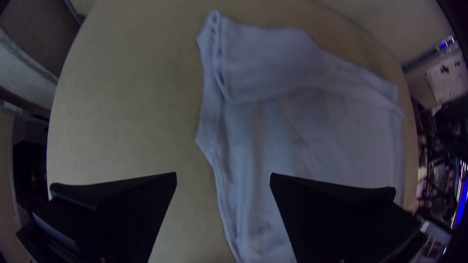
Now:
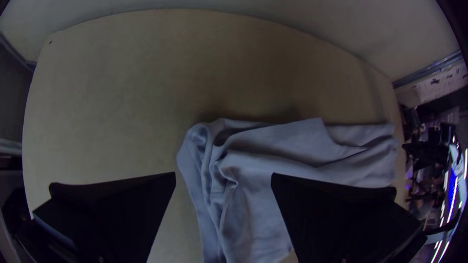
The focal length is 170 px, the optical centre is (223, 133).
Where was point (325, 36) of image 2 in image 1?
[321, 6]
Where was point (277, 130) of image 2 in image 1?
[269, 34]
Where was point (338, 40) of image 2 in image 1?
[333, 10]
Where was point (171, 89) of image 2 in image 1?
[199, 12]
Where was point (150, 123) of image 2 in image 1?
[183, 25]
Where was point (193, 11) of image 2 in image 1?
out of view
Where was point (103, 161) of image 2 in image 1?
[143, 44]
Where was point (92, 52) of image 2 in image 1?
out of view
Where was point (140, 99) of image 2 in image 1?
[178, 15]
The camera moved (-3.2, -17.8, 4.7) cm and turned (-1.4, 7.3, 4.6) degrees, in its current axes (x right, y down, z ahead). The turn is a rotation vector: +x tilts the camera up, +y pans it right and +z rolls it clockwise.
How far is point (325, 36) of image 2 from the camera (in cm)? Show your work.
Match in image 1: (321, 6)
Lens distortion: too large to triangulate
Estimated depth ≈ 31.6 cm
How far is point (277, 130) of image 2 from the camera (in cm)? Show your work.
Match in image 1: (269, 34)
Lens distortion: too large to triangulate
Estimated depth ≈ 20.0 cm
